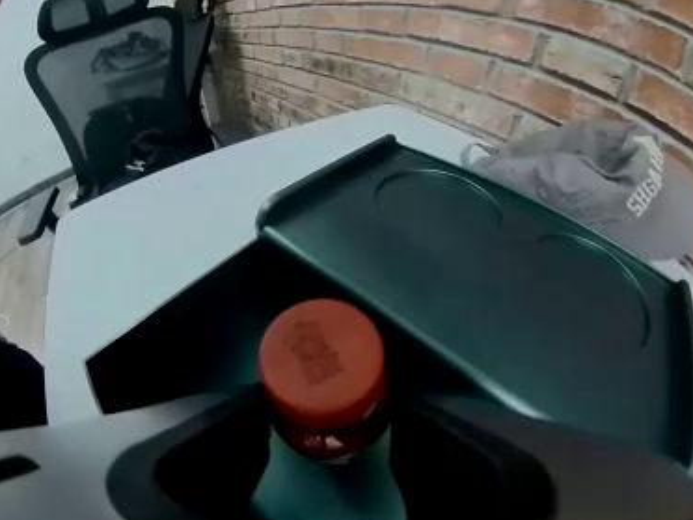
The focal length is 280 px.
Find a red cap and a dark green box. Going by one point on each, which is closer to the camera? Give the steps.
Red cap: at (323, 373), depth ≈ 8.4 cm
Dark green box: at (176, 332), depth ≈ 14.7 cm
Compare the depths: 8.4 < 14.7
Closer to the camera: red cap
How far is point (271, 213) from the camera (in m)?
0.157
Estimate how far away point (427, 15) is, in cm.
37.8
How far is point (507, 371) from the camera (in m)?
0.098
